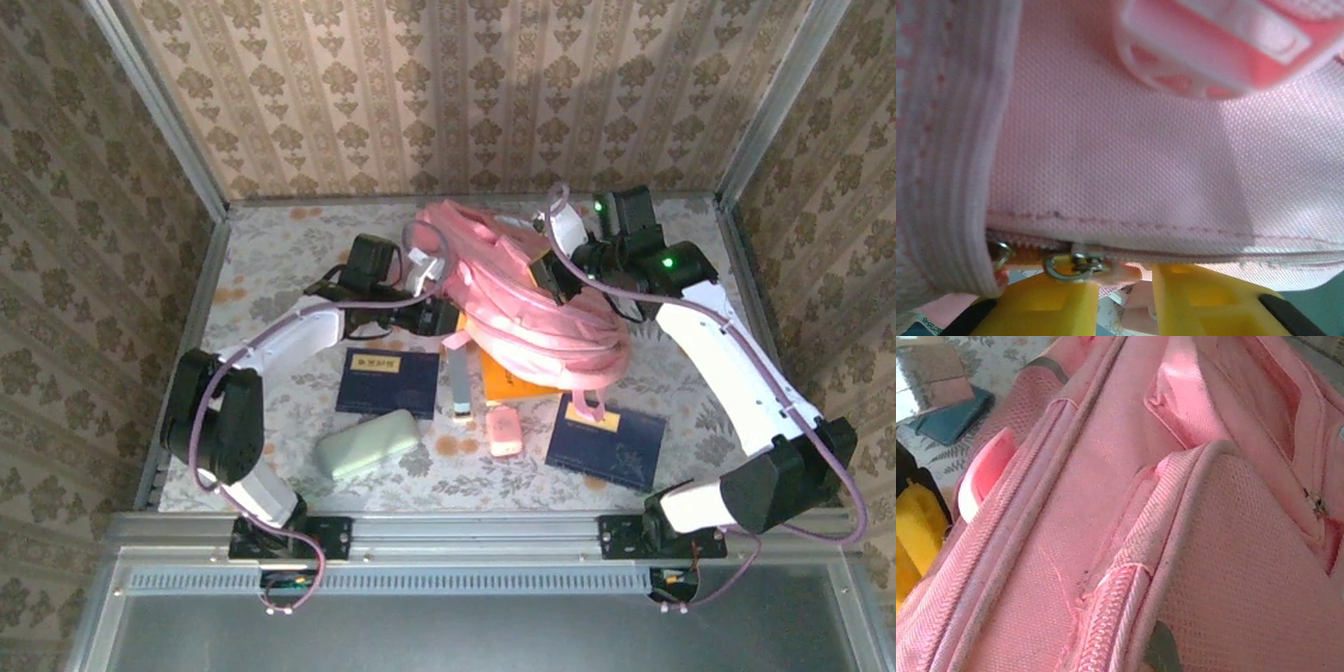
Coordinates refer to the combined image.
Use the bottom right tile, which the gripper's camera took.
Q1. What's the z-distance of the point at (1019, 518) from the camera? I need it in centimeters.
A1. Its depth is about 13.7cm.

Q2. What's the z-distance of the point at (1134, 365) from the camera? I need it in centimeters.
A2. Its depth is about 19.8cm.

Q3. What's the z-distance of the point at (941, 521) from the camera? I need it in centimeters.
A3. Its depth is about 23.7cm.

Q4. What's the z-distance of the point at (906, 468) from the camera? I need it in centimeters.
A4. Its depth is about 22.7cm.

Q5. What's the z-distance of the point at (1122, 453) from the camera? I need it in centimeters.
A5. Its depth is about 16.4cm.

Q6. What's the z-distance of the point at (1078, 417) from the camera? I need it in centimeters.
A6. Its depth is about 17.0cm.

